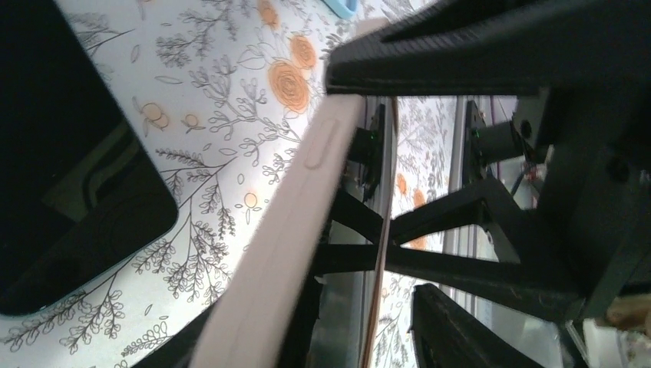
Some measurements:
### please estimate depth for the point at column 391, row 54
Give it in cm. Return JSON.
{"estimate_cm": 8.4}

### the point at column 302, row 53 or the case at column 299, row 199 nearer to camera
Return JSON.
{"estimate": "case at column 299, row 199"}

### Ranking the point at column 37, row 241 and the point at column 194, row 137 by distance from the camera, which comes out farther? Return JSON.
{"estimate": "point at column 194, row 137"}

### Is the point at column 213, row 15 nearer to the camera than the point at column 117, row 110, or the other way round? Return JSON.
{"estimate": "point at column 117, row 110"}

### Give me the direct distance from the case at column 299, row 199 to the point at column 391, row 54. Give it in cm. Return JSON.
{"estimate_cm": 4.8}

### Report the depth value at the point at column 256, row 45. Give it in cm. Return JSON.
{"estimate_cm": 22.7}

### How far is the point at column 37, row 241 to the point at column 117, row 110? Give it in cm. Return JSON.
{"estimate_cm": 6.0}

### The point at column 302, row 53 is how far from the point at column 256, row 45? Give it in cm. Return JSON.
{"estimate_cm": 4.8}

